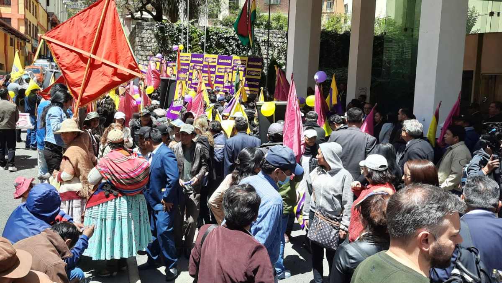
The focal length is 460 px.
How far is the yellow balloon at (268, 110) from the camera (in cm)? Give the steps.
Edges: (268, 101), (268, 116)
True size ≈ 25.0 cm
Size in the image = 116 - 101 = 15 px
Depth = focal length · true size / size in the image = 460 · 25.0 / 15 = 766.7 cm
